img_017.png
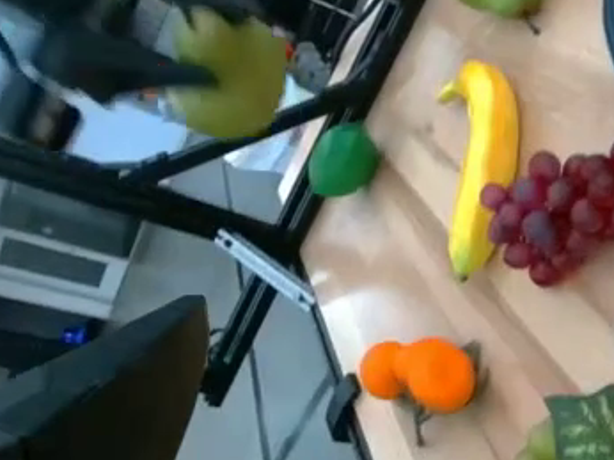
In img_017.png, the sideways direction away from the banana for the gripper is left.
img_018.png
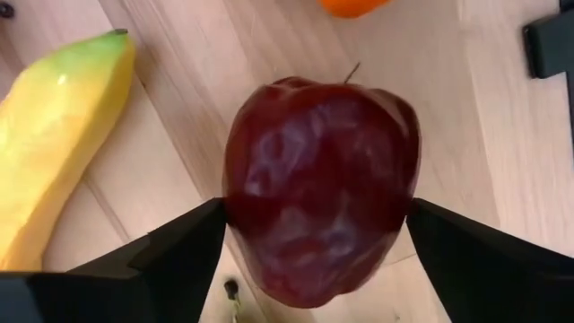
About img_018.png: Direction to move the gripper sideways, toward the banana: left.
